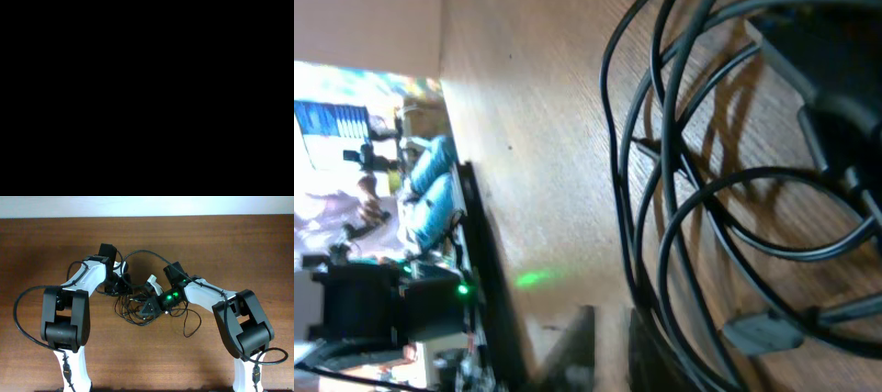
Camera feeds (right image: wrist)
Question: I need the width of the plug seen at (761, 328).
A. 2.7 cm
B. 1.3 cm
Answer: B.

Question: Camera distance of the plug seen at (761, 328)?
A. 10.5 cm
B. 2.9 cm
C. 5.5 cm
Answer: A.

